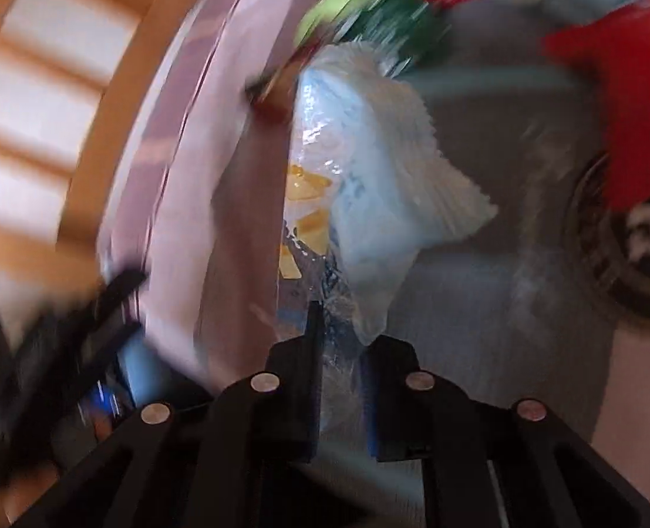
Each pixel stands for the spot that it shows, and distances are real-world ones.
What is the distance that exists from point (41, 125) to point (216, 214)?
375 millimetres

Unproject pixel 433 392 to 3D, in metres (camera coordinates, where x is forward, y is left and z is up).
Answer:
(0.075, -0.024, -0.029)

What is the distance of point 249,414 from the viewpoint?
6.9 centimetres

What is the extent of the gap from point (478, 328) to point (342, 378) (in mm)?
61

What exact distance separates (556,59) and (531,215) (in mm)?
82

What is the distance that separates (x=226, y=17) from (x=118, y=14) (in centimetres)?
20.2

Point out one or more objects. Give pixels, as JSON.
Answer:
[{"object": "blurred plastic bag", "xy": [378, 169]}]

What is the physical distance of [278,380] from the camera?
8.1 centimetres

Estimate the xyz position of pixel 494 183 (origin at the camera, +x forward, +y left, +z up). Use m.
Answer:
(0.144, -0.074, 0.034)

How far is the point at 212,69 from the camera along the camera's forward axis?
0.380 meters

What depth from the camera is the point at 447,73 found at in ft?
0.551

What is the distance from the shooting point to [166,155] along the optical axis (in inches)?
16.04

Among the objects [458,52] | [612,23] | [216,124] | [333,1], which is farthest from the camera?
[216,124]

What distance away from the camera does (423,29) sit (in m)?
0.165

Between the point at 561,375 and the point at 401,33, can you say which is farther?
the point at 401,33

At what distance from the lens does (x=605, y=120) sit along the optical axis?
11.0cm

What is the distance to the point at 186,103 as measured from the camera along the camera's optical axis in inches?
16.07

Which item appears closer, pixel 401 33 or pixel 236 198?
pixel 401 33
